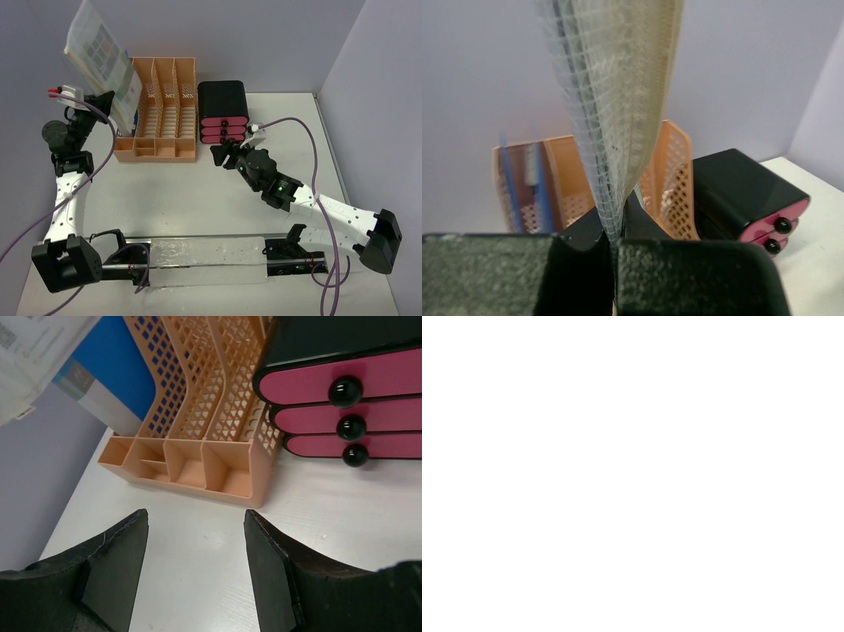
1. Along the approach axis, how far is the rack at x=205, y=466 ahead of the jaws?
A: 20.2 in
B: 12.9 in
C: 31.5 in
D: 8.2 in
D
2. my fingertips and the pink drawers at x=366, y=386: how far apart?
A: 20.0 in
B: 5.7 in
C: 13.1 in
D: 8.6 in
D
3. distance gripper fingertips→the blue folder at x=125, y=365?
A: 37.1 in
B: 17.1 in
B
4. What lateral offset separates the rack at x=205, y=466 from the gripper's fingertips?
0.2 in right
